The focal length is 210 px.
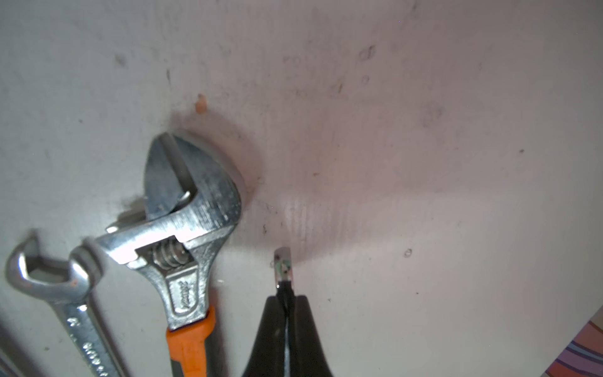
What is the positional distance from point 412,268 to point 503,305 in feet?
0.338

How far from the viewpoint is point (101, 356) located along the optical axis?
11.2 cm

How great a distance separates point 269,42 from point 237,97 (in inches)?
0.80

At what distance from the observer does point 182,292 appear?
3.76 inches

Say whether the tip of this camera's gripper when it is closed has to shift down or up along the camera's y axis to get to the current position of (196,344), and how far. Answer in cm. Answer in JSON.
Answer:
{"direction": "down", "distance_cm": 2.2}

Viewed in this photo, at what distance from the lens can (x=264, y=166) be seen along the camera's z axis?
88 mm

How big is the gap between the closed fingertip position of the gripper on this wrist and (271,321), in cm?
2.1

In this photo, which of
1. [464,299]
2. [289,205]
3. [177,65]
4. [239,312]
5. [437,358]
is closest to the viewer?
[177,65]

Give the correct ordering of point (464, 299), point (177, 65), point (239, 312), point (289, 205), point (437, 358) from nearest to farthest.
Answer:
point (177, 65), point (289, 205), point (239, 312), point (464, 299), point (437, 358)

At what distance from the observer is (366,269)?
121mm

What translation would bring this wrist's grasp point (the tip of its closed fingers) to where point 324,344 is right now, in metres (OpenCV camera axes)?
(0.022, 0.048, 0.048)

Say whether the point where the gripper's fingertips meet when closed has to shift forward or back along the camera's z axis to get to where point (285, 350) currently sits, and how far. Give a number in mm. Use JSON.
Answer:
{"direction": "back", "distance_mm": 20}

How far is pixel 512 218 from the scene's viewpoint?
125mm

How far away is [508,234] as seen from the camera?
130 mm

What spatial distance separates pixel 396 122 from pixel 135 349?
0.175 m

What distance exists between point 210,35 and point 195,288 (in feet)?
0.309

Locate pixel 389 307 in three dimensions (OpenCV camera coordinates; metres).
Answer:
(0.064, 0.073, 0.139)

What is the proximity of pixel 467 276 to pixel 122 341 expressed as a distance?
21.1 centimetres

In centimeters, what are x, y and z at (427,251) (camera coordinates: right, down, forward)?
(8.0, 3.4, 12.4)

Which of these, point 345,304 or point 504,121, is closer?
point 504,121

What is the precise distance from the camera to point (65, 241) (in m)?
0.087

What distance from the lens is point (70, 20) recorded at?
2.41 inches

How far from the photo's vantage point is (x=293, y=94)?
79mm

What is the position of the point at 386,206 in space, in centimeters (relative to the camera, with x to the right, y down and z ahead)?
(4.8, 0.8, 10.6)

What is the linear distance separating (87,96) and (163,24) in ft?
0.110

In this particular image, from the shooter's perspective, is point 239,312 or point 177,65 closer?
point 177,65

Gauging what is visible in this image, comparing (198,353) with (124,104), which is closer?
(124,104)
